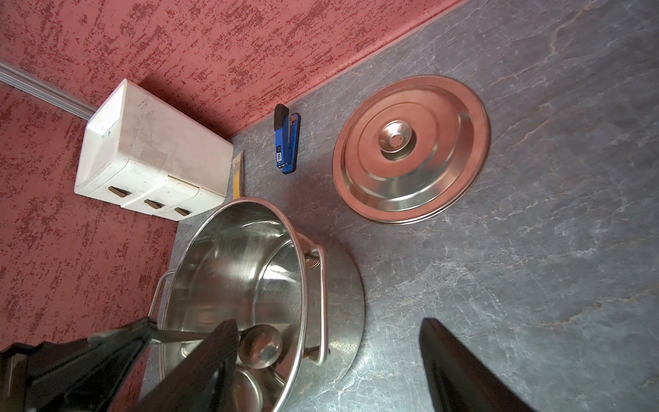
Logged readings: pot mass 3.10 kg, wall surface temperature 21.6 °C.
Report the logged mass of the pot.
The logged mass of the pot is 3.10 kg.

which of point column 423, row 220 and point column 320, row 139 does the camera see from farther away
point column 320, row 139

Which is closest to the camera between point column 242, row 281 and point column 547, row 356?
point column 547, row 356

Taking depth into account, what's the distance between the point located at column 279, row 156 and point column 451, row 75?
36 cm

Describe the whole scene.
A large shiny metal pot with side handles stands near a reddish textured wall, with round metal utensil heads inside it. Its round metal lid lies flat nearby, along with a blue and black object and a white box-like item against the wall. Dark gripper parts show at the bottom edge of the view.

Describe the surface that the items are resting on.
It is a grey surface with a marbled, stone-like pattern and faint lighter veins.

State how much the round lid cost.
The photo doesn't show a price, so I can't tell how much the lid cost.

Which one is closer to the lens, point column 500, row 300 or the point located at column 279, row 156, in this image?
point column 500, row 300

